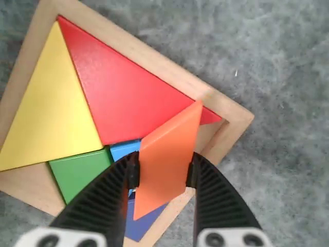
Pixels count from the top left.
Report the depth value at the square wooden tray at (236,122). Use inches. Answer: 5.0
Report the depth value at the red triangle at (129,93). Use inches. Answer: 4.8
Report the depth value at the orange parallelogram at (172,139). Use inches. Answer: 4.4
